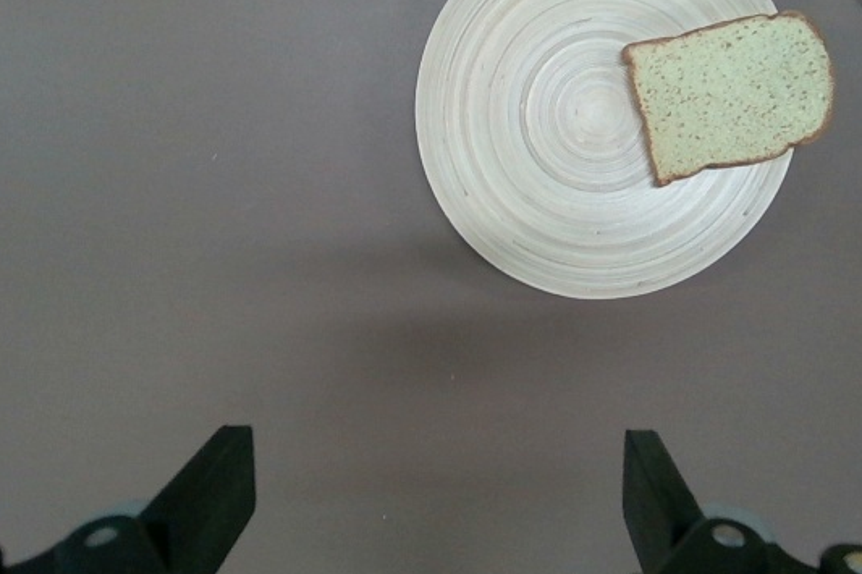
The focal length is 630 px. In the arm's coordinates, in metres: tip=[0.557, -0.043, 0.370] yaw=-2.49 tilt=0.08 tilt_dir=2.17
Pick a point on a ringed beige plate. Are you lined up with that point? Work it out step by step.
Ringed beige plate: pixel (532, 147)
Spot straight below the gripper: (471, 205)
Error right in the image ≈ 0.052 m
Error up in the image ≈ 0.046 m
Image right, in the arm's axes = (cos(yaw), sin(yaw)) = (cos(-2.49), sin(-2.49)) = (-0.795, -0.606)
Image up, in the arm's axes = (-sin(yaw), cos(yaw)) = (0.606, -0.795)
Move = error right × image right + error up × image up = 0.052 × (-0.795, -0.606) + 0.046 × (0.606, -0.795) = (-0.013, -0.068) m
Goal = tip + move = (0.557, -0.043) + (-0.013, -0.068) = (0.544, -0.111) m
Distance to move = √((-0.013)² + (-0.068)²) = 0.069 m
Lined up (within 0.02 m)? 0.069 ≥ 0.02, so no
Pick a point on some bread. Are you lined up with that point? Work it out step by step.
Bread: pixel (738, 91)
Spot straight below the gripper: (471, 205)
Error right in the image ≈ 0.207 m
Error up in the image ≈ 0.088 m
Image right, in the arm's axes = (cos(yaw), sin(yaw)) = (cos(-2.49), sin(-2.49)) = (-0.795, -0.606)
Image up, in the arm's axes = (-sin(yaw), cos(yaw)) = (0.606, -0.795)
Move = error right × image right + error up × image up = 0.207 × (-0.795, -0.606) + 0.088 × (0.606, -0.795) = (-0.111, -0.195) m
Goal = tip + move = (0.557, -0.043) + (-0.111, -0.195) = (0.446, -0.238) m
Distance to move = √((-0.111)² + (-0.195)²) = 0.224 m
Lined up (within 0.02 m)? 0.224 ≥ 0.02, so no
